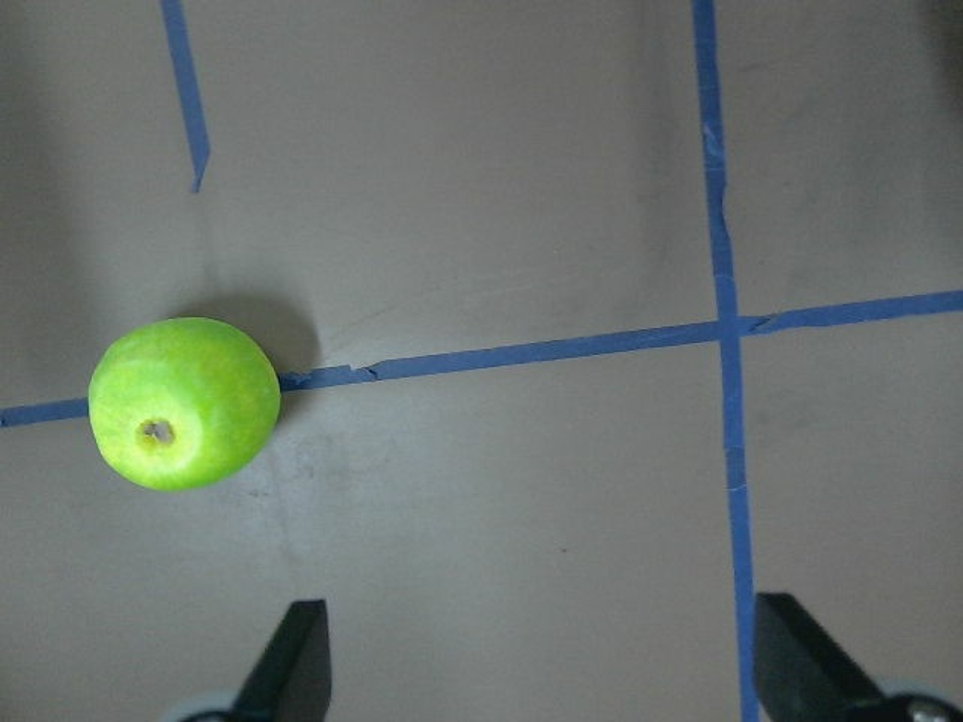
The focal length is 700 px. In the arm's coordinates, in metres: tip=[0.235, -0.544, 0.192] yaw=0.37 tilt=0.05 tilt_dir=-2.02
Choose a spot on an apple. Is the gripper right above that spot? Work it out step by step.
Apple: pixel (185, 391)
Spot straight below the gripper: (526, 421)
Offset right in the image ~ -0.144 m
Offset up in the image ~ 0.029 m
Image right, in the arm's axes = (cos(yaw), sin(yaw)) = (cos(0.37), sin(0.37)) = (0.932, 0.362)
Image up, in the arm's axes = (-sin(yaw), cos(yaw)) = (-0.362, 0.932)
Move = offset right * image right + offset up * image up = -0.144 * (0.932, 0.362) + 0.029 * (-0.362, 0.932) = (-0.145, -0.025) m
Target = tip + move = (0.235, -0.544) + (-0.145, -0.025) = (0.090, -0.569) m
Distance to move = sqrt((-0.145)**2 + (-0.025)**2) = 0.147 m
Lined up (within 0.02 m)? 0.147 >= 0.02, so no
